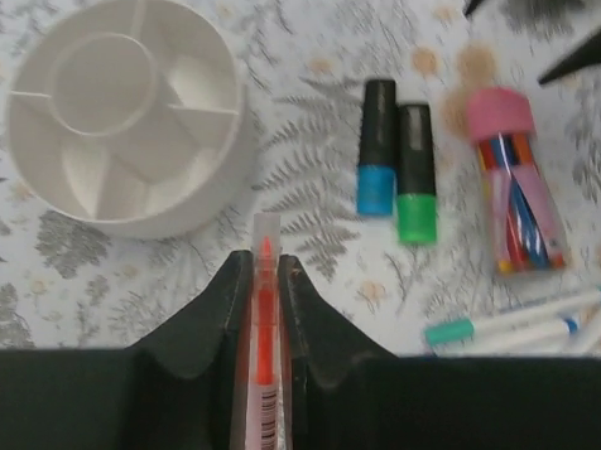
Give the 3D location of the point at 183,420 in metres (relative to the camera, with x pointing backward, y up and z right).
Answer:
(-0.048, -0.019, -0.011)

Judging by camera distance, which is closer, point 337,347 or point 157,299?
point 337,347

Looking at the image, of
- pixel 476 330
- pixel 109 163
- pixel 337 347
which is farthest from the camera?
pixel 476 330

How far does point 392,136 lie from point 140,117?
0.600 feet

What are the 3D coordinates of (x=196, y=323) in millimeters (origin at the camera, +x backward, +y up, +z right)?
(-90, -18, -19)

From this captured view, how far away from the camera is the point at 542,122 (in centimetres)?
37.3

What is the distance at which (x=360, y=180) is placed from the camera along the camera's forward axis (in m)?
0.358

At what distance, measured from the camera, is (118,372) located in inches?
1.35

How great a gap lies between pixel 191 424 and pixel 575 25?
44.1 cm

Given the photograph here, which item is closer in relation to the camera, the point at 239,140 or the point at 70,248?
the point at 239,140

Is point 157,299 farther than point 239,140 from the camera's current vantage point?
Yes

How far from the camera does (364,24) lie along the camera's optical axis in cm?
39.5

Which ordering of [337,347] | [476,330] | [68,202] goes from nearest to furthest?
[337,347] < [68,202] < [476,330]

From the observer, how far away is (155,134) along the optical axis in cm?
28.7

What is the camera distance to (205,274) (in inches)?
14.23

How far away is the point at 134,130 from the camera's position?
0.871 feet

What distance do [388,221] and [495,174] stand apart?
0.257ft

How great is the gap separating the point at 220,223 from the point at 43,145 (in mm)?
134

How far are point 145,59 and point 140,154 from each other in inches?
2.27

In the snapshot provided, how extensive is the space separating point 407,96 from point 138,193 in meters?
0.214

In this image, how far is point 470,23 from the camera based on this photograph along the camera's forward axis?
39.1cm

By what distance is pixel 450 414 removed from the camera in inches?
1.25

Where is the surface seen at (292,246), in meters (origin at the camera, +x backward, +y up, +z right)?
(-0.362, -0.015, -0.006)
